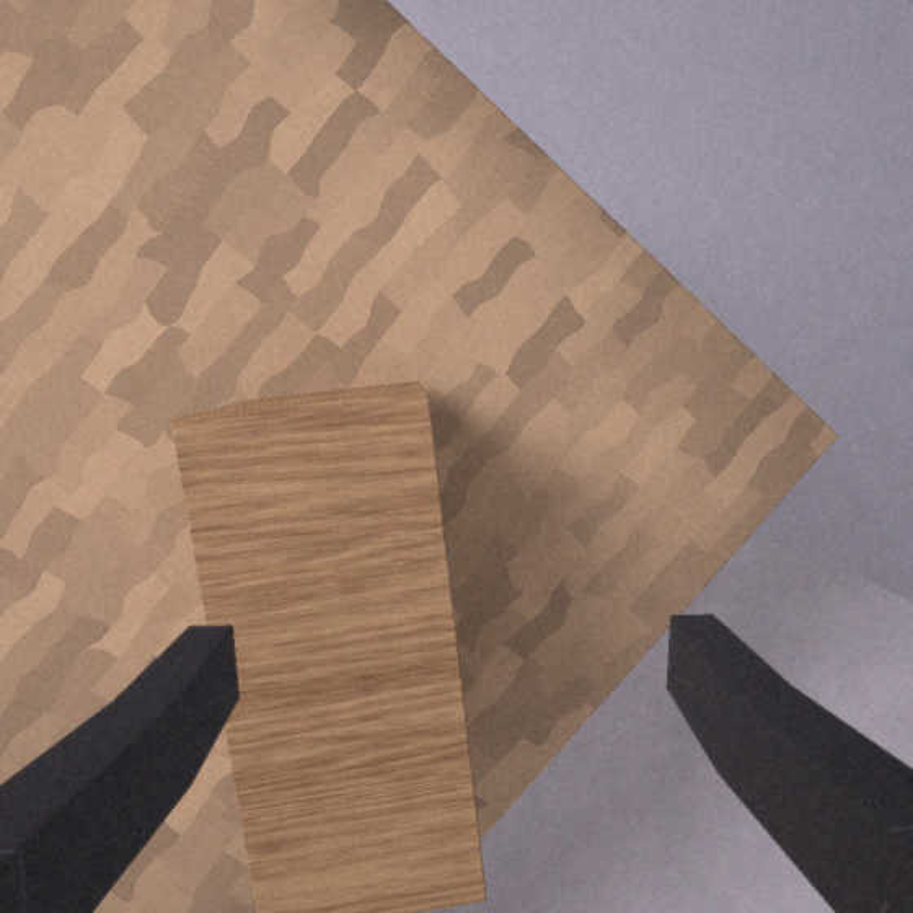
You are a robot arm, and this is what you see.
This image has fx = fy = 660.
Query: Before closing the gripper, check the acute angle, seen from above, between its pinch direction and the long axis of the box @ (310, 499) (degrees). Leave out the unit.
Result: 85
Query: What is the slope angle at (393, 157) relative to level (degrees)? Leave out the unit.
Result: 0
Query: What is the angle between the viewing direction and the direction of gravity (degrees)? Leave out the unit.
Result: 10
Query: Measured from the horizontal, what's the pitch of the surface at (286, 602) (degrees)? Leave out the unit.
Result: 0
